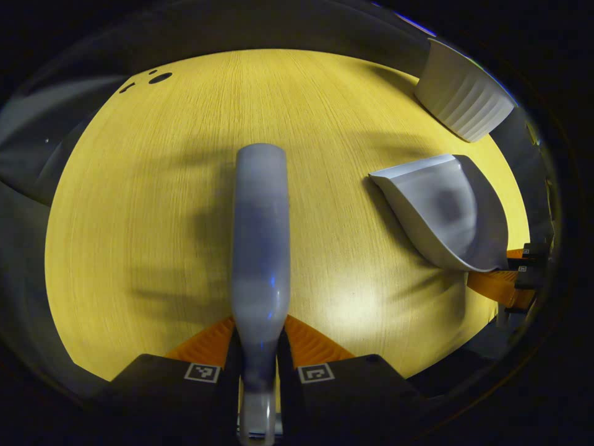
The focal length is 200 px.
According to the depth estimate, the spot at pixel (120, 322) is 13 centimetres from the camera.
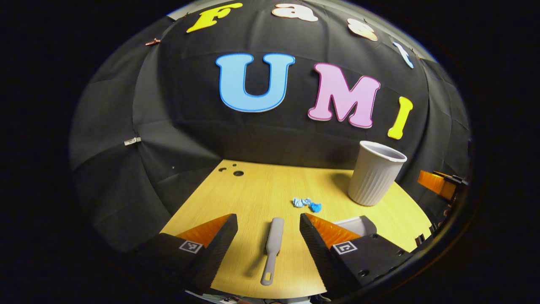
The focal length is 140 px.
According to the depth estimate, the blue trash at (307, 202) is 46 centimetres from the camera.
